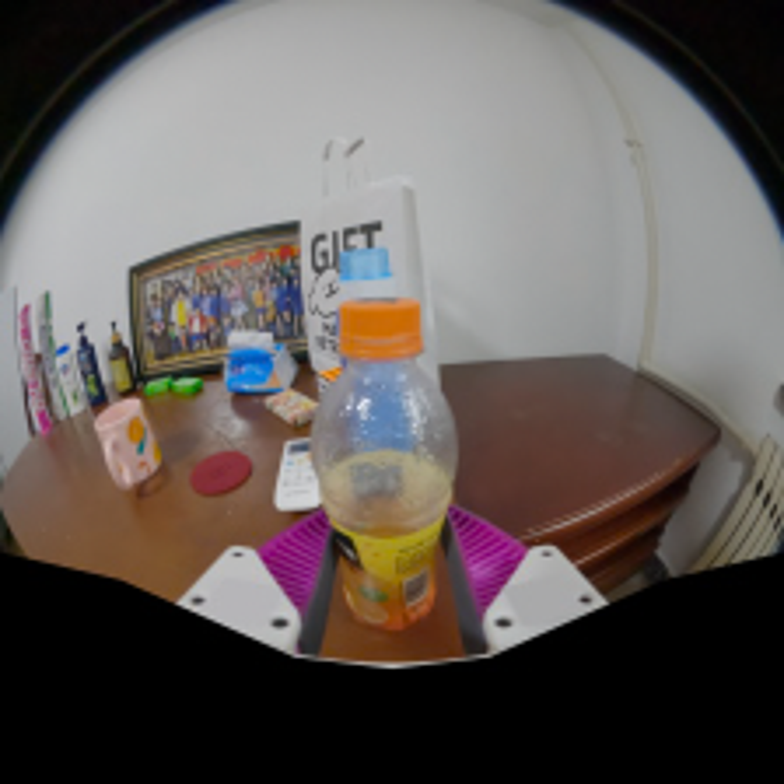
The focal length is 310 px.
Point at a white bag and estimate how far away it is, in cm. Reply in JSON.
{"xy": [369, 211], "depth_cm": 38.9}
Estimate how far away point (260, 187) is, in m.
0.624
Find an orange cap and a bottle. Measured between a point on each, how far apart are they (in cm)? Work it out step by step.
Orange cap: pixel (383, 330), depth ≈ 9.3 cm
Bottle: pixel (386, 474), depth ≈ 9.8 cm
Gap in the image plane ≈ 4.6 cm
Depth gap = 9.8 - 9.3 = 0.5 cm
Straight-line distance = sqrt(gap in the image plane^2 + depth gap^2) = sqrt(4.6^2 + 0.5^2) = 4.6 cm
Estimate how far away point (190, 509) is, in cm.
27.5
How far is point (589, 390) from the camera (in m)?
0.631
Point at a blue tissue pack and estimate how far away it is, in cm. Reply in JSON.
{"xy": [253, 362], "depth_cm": 57.1}
